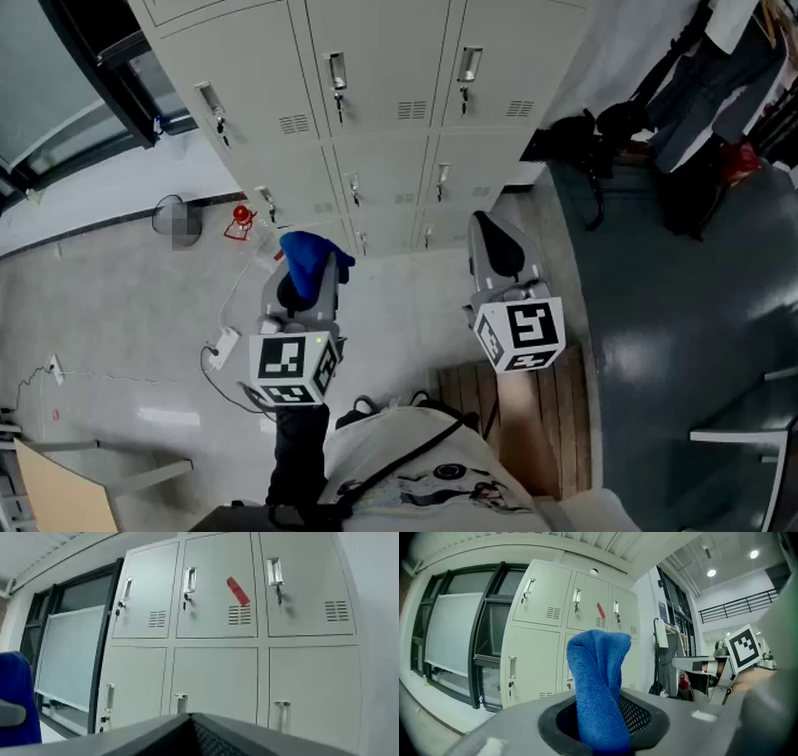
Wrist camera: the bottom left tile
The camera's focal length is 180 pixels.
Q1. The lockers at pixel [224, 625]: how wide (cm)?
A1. About 23.5 cm.

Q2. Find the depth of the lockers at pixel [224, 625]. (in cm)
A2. The depth is 52.1 cm.

